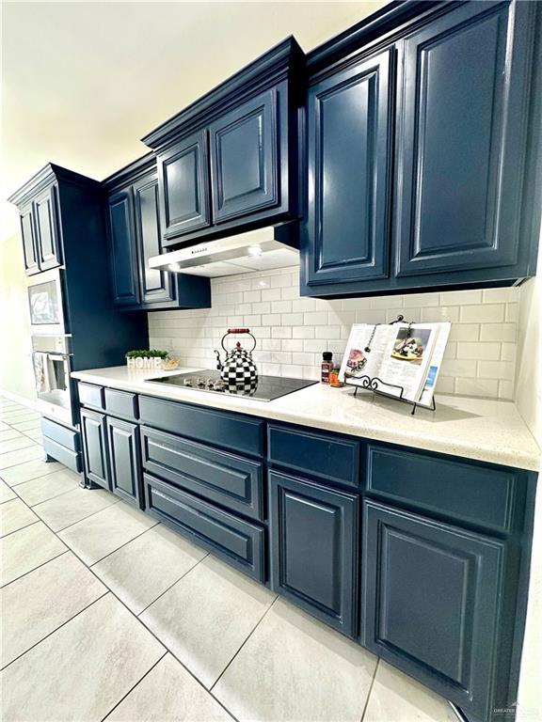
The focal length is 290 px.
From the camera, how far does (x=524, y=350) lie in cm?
110

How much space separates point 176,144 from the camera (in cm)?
176

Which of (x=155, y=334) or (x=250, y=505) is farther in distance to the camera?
(x=155, y=334)

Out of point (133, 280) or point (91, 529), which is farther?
point (133, 280)

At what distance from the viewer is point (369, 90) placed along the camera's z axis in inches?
46.2

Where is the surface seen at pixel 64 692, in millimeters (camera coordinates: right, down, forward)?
(-757, 1215, 1046)

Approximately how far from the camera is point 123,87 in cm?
167

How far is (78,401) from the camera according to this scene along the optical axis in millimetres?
2375

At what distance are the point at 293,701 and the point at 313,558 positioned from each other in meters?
0.44

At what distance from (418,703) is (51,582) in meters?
1.77

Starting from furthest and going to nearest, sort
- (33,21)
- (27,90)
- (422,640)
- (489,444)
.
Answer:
(27,90) > (33,21) > (422,640) > (489,444)

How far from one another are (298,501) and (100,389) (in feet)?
5.50

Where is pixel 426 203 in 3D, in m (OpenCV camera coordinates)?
(0.60, -0.61, 1.10)

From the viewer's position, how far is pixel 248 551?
1410 mm

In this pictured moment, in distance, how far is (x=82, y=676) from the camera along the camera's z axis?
1.09 meters

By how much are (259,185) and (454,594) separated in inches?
71.8

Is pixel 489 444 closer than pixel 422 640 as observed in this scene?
Yes

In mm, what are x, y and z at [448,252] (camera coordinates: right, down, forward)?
(673, -412, 1083)

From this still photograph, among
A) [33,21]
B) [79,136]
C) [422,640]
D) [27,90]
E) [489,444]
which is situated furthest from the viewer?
[79,136]

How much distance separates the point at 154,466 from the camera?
5.95 feet

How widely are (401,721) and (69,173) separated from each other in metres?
3.58

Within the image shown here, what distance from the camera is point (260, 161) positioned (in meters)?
1.42

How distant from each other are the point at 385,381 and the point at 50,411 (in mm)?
2907
